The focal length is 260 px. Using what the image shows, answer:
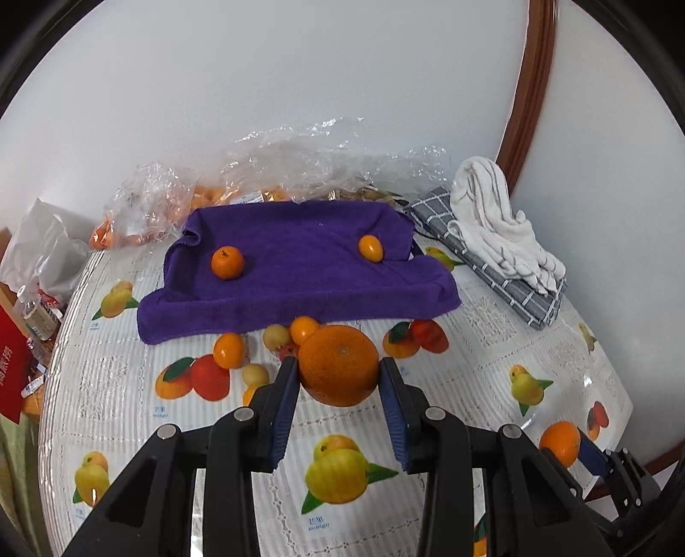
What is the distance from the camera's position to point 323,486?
0.172m

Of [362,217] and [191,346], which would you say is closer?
[191,346]

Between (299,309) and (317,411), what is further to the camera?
(299,309)

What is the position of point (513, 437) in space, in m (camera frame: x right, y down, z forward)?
(0.055, 0.044, 0.061)

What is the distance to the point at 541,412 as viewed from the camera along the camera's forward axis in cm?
22.7

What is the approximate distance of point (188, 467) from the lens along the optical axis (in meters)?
0.061

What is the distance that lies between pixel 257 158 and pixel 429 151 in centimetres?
32.3

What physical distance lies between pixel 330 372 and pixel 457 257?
38.5 cm

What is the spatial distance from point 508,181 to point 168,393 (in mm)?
842

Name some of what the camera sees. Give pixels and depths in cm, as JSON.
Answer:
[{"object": "grey checked cloth", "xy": [492, 266], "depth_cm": 36.4}, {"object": "purple towel", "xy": [300, 274], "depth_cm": 33.1}, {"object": "white striped towel", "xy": [497, 214], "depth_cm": 36.4}, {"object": "tablecloth", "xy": [471, 326], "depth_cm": 31.2}]

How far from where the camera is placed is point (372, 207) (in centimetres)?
42.1

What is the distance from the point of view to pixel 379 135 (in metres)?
0.463

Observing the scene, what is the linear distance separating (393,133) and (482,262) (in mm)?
323

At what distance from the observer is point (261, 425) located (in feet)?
0.243

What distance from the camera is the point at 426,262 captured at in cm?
33.4

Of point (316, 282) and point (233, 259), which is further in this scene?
point (316, 282)

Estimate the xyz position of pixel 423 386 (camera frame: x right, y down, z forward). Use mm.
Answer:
(87, 92, 250)

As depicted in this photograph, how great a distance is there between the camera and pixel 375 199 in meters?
0.468
